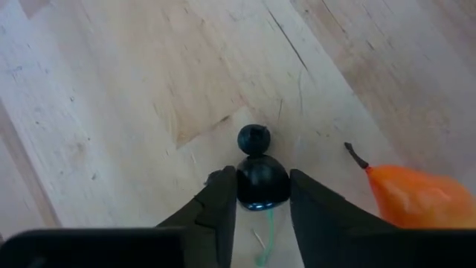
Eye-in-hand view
1. The smaller dark berry — depth in cm? Round it.
11 cm
2. dist the smaller dark berry at [255, 140] to the orange pear-shaped fruit at [416, 197] in cm? Round it.
6 cm
3. narrower than 3 cm, the smaller dark berry? Write 1 for yes and 0 for no.
1
4. At what distance from the camera does the orange pear-shaped fruit appear in cm? Round it.
9 cm
